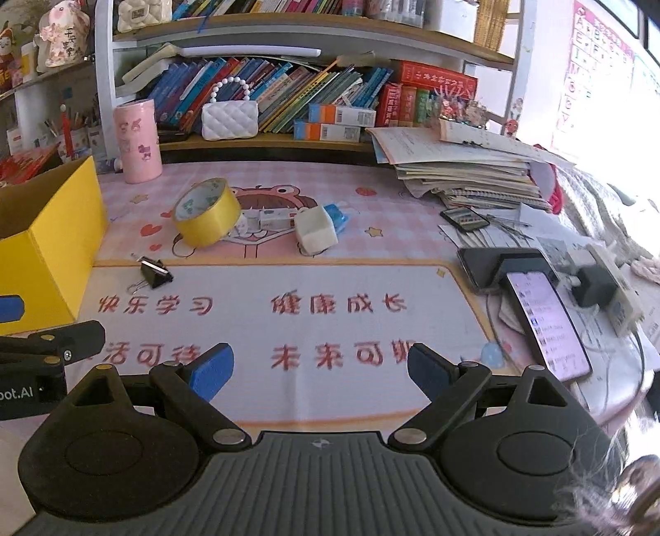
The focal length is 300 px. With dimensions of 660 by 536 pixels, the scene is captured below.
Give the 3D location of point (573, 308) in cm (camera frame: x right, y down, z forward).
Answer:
(34.0, 4.6, 30.4)

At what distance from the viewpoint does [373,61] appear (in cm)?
62.5

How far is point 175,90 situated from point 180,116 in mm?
69

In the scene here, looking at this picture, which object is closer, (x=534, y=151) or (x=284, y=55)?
(x=534, y=151)

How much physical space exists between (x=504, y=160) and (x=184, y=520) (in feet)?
1.92

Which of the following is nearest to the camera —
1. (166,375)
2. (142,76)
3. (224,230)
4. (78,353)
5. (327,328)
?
(166,375)

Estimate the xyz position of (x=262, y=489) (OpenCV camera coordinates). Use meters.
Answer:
(-0.009, 0.036, 0.042)

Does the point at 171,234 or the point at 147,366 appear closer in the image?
the point at 147,366

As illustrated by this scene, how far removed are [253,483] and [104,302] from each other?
0.33 metres

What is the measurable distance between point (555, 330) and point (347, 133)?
0.56 m

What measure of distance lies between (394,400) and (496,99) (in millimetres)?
868

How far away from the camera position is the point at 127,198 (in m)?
0.47

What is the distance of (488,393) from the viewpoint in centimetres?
7.7

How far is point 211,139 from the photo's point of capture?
59.9cm

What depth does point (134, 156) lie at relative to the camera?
1.584 ft

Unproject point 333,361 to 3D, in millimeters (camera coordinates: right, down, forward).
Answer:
(13, 75, 256)

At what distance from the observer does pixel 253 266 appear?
34.6 cm

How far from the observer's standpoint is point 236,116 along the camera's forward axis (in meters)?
0.58

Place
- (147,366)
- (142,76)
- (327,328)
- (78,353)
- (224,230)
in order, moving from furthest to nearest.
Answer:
(142,76)
(224,230)
(327,328)
(147,366)
(78,353)

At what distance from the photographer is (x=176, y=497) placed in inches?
1.45

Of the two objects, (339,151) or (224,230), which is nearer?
(224,230)

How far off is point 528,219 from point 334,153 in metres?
0.43

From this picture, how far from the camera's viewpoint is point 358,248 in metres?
0.39
